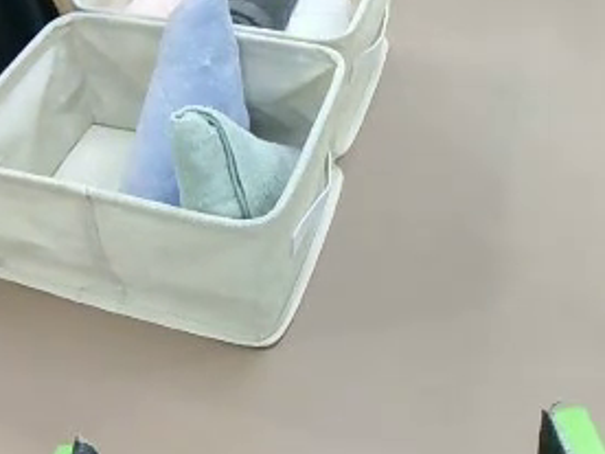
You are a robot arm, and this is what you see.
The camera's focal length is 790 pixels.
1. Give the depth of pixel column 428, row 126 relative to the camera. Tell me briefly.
Pixel column 428, row 126 is at a depth of 883 mm.
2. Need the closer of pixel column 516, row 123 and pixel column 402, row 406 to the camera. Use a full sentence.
Between pixel column 516, row 123 and pixel column 402, row 406, the one closer to the camera is pixel column 402, row 406.
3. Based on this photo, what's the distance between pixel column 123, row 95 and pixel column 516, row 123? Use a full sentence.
Measured point to point, pixel column 123, row 95 and pixel column 516, row 123 are 455 mm apart.
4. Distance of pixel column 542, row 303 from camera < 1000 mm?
yes
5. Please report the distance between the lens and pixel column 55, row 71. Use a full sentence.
Pixel column 55, row 71 appears at a camera distance of 692 mm.
